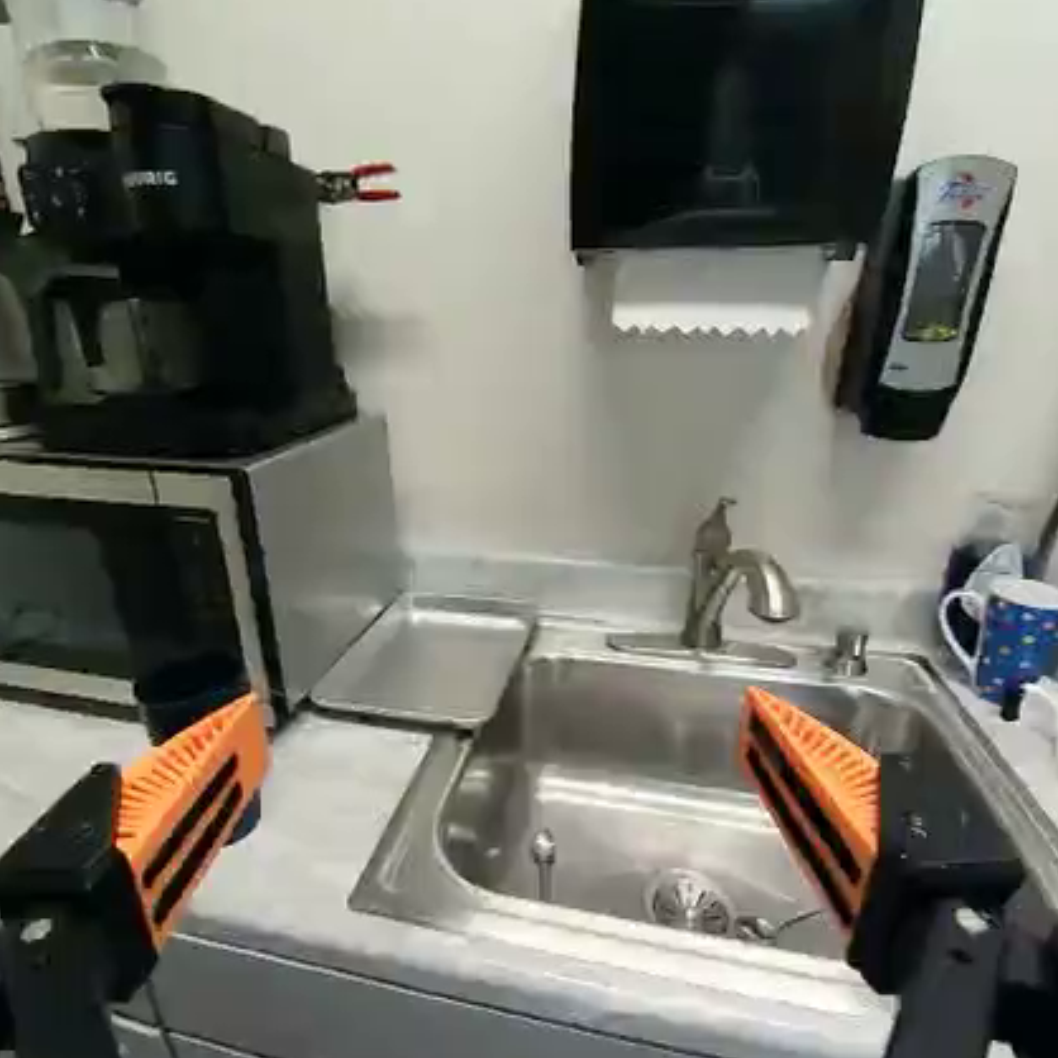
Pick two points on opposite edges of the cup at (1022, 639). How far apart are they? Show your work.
Physical size ≈ 12.0 cm
Endpoints: (992, 584), (1042, 675)
Apparent size = sqrt((1042 - 992)^2 + (675 - 584)^2) = 104 px
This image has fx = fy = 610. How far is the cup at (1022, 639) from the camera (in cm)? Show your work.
Distance = focal length * physical size / apparent size = 610 * 12.0 / 104 = 70.4 cm
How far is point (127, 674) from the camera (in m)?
0.70
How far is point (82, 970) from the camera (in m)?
0.10
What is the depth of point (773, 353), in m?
0.80
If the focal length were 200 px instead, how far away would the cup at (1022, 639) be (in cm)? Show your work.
Distance = focal length * physical size / apparent size = 200 * 12.0 / 104 = 23.1 cm
